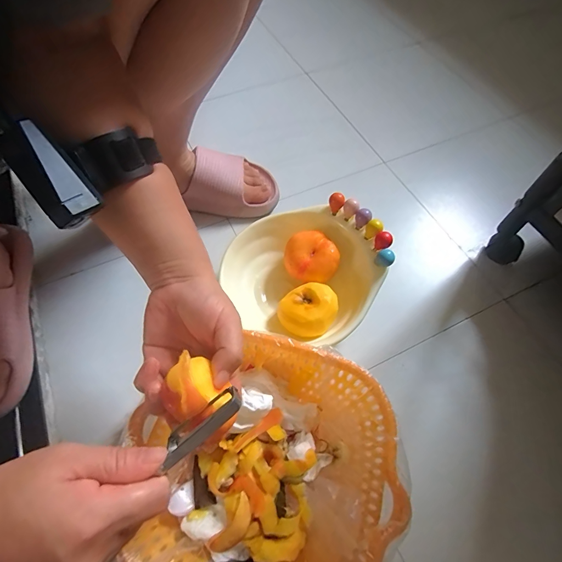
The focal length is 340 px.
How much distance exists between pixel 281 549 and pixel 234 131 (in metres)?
0.695

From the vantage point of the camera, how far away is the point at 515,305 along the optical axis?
470mm

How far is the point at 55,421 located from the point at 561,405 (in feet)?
1.957

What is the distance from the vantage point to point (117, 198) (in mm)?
266

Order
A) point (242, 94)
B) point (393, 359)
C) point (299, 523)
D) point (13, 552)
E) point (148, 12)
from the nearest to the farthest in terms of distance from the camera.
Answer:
1. point (13, 552)
2. point (148, 12)
3. point (299, 523)
4. point (393, 359)
5. point (242, 94)

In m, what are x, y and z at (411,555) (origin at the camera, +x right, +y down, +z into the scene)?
(0.131, 0.276, 0.340)

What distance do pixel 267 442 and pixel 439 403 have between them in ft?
0.718

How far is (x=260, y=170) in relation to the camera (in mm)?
555

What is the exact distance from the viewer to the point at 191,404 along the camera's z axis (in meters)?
0.215

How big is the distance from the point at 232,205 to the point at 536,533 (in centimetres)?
53.7

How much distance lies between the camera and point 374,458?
31.9 centimetres

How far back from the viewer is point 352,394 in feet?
1.179

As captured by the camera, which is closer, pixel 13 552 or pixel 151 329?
pixel 13 552

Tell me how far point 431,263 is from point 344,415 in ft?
0.956

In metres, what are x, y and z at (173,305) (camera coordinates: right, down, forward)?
(-0.088, 0.020, 0.278)

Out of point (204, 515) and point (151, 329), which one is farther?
point (204, 515)

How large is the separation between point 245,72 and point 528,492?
870 millimetres

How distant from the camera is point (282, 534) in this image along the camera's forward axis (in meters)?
0.306

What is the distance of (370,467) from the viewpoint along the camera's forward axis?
32.0 centimetres

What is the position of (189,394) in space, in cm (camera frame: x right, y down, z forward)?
(-5.9, 7.3, 21.6)

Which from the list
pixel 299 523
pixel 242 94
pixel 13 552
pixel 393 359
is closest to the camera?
pixel 13 552

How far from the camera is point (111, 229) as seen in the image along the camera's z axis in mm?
278

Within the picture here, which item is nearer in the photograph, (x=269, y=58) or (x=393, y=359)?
(x=393, y=359)
